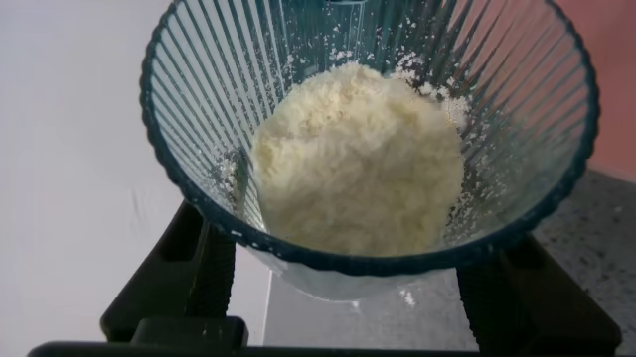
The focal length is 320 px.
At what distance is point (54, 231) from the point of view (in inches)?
16.09

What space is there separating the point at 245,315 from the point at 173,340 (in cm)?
78.2

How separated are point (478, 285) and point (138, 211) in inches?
18.34

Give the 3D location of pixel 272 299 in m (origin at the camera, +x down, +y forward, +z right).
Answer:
(0.286, 0.746, -0.091)

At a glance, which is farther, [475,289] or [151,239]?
[151,239]

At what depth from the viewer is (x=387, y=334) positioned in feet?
1.186

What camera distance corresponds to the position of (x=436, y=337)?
0.291 m

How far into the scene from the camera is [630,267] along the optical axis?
0.521 feet

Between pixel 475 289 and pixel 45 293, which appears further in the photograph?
pixel 45 293

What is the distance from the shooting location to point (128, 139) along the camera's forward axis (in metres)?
0.392

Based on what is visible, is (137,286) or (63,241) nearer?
(137,286)

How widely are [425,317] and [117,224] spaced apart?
41.3 centimetres

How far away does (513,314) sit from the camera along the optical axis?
0.074 meters

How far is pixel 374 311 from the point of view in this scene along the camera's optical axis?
375 millimetres

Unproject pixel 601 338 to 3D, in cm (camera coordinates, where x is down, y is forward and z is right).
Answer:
(3.2, 6.3, 5.8)

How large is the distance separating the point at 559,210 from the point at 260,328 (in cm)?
81.5

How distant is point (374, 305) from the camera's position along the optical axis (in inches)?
14.66

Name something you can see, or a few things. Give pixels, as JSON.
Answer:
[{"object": "powder", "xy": [355, 163]}, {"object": "cup", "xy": [370, 129]}]
